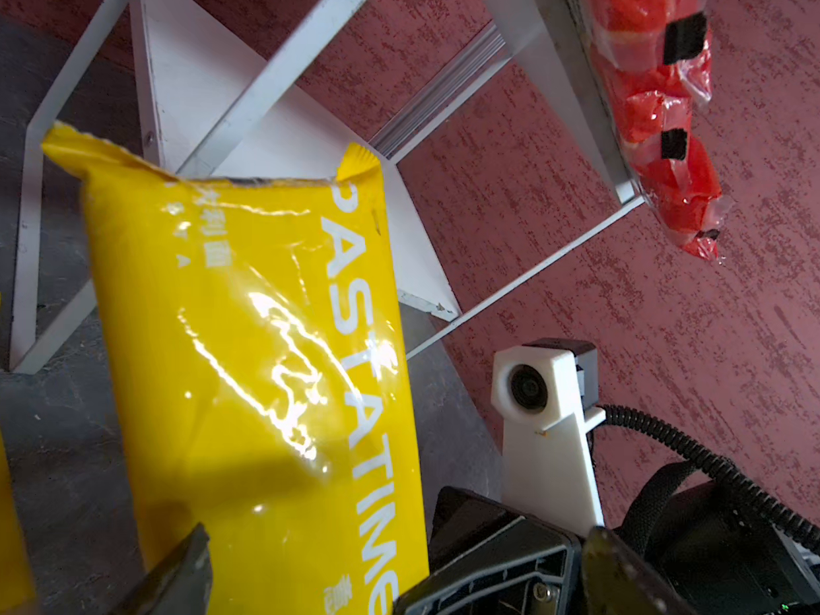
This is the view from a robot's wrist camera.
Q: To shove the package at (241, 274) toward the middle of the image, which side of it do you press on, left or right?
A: left
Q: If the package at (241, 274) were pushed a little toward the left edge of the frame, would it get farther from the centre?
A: yes
